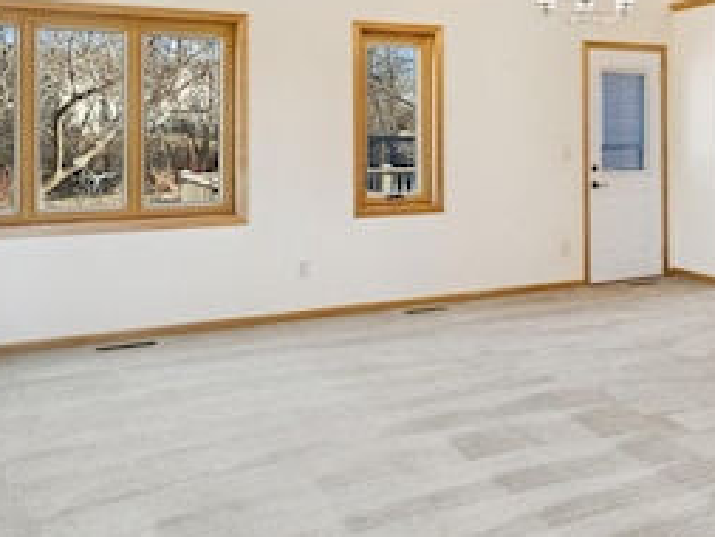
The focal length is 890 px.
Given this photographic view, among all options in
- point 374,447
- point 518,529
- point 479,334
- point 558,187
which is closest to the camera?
point 518,529

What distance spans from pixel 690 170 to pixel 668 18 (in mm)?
1332

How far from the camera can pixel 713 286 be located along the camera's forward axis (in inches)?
269

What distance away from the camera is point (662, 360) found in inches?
187

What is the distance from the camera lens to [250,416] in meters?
4.18

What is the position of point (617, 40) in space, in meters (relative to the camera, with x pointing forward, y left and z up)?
(6.89, -2.14, 1.87)

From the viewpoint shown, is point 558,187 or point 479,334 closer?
point 479,334

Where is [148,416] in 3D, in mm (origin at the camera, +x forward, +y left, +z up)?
(4265, 886, -625)

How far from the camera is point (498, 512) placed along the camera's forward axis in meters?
3.02

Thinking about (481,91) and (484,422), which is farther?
(481,91)

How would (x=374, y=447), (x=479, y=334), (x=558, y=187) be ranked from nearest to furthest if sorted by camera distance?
1. (x=374, y=447)
2. (x=479, y=334)
3. (x=558, y=187)

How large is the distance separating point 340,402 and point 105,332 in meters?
2.01

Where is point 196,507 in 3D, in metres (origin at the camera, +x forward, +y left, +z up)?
(3.27, 0.51, -0.78)

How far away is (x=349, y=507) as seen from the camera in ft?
10.4

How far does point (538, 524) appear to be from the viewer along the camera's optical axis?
2.91 m

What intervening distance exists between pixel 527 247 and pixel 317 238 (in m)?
1.69

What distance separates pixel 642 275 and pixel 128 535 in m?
5.24

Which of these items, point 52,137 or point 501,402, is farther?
point 52,137

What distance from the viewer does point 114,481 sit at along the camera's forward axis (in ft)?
11.6

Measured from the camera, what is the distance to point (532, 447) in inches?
141

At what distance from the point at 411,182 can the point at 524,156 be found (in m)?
0.92

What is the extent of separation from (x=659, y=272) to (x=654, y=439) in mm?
4094

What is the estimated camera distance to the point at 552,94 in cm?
668
